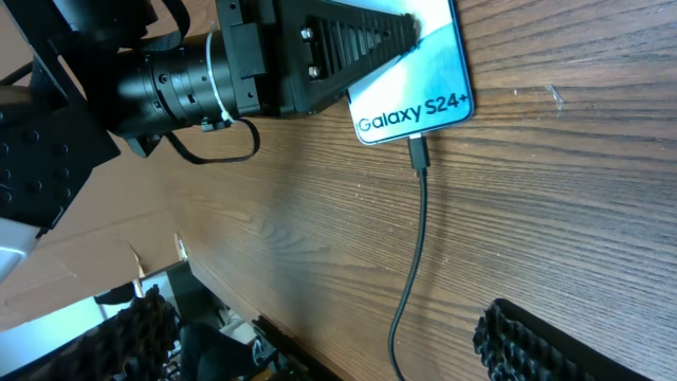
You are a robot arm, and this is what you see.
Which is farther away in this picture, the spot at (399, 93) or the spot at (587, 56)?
the spot at (399, 93)
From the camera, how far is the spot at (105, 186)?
approx. 30.8 inches
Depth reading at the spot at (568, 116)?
approx. 6.9 inches
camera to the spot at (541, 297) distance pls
approx. 8.4 inches
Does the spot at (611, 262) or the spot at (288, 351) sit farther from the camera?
the spot at (288, 351)
